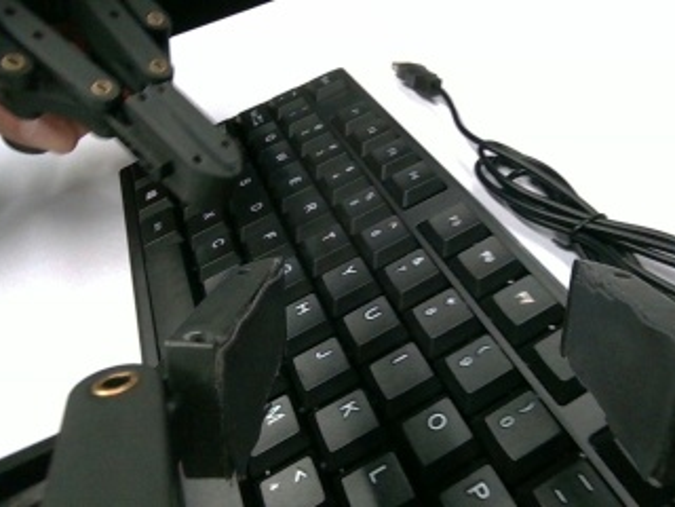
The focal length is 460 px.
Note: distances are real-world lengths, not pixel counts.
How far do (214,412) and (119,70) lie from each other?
0.511 ft

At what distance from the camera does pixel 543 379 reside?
0.380 feet

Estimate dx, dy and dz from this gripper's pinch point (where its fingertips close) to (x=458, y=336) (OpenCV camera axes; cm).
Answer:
(1.6, 1.7, 1.9)

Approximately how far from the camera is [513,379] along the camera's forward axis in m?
0.117

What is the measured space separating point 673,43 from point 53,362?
0.328 meters

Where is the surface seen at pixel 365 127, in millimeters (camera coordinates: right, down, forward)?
(13, -56, 203)

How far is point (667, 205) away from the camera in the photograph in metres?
0.163

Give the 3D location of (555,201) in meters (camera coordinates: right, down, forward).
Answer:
(0.084, -0.020, 0.170)

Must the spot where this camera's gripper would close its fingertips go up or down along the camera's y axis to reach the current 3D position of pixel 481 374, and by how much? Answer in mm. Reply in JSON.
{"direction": "down", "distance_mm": 26}

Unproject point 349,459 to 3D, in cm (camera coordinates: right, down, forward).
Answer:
(0.3, 5.2, 11.6)

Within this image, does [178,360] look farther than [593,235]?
No

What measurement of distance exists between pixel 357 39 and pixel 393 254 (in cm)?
20.9

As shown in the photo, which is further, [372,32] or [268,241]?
[372,32]

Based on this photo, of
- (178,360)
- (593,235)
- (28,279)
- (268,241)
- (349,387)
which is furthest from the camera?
(28,279)

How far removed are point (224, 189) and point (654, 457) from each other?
13.9 cm

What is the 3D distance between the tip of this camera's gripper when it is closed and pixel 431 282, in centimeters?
3.4

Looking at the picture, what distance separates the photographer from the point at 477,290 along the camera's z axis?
13.7cm

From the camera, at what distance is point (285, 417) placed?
12.8 cm

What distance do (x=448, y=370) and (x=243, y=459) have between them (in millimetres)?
69

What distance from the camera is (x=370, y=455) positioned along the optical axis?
117mm

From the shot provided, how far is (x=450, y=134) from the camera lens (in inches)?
8.70

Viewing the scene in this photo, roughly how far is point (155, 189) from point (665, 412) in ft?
0.691

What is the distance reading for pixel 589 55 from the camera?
23.5cm

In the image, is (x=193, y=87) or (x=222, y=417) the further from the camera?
(x=193, y=87)

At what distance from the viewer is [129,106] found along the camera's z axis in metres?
0.153

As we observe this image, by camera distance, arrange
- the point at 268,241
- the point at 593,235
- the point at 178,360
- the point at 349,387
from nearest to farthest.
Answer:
the point at 178,360
the point at 349,387
the point at 593,235
the point at 268,241

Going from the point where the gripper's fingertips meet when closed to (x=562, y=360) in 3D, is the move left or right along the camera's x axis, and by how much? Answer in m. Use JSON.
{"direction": "right", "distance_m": 0.039}
